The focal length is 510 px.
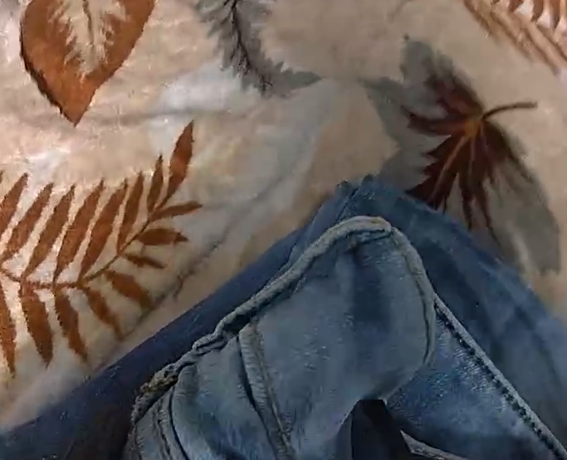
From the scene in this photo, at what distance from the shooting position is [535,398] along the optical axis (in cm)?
19.1

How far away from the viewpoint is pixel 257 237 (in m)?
0.245

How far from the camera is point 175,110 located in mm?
284

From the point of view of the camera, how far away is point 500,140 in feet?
0.907

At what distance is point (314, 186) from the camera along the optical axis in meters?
0.255

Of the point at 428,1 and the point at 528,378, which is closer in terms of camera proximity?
the point at 528,378

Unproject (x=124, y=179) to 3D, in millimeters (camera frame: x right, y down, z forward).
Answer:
(-85, -28, 266)

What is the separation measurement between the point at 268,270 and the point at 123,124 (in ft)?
0.418

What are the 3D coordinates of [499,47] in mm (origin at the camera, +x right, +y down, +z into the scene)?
(147, -125, 310)

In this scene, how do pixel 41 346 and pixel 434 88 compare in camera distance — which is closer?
pixel 41 346

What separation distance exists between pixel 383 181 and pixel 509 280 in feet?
0.267

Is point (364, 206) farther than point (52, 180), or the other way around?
point (52, 180)

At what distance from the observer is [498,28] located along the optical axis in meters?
0.317

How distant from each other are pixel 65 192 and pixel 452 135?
0.218 m

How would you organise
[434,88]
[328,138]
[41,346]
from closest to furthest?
1. [41,346]
2. [328,138]
3. [434,88]

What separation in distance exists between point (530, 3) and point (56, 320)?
382 mm

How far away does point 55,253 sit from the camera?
24.7 cm

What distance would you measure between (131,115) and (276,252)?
0.410 ft

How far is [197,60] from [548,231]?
0.227m

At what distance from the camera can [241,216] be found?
249 mm

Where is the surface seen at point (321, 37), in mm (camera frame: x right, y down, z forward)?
(26, -122, 307)

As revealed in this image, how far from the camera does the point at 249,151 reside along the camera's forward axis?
0.865 feet

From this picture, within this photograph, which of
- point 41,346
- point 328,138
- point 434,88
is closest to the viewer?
point 41,346
